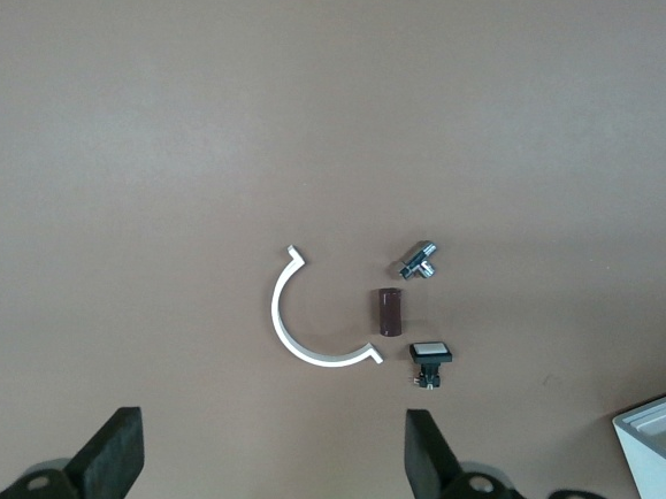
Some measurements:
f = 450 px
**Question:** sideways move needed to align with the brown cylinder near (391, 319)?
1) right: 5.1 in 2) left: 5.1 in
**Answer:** 1

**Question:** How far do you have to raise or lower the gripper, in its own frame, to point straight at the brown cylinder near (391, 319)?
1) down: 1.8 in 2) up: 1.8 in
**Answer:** 1

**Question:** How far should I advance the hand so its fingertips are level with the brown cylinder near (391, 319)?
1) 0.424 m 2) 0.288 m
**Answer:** 1

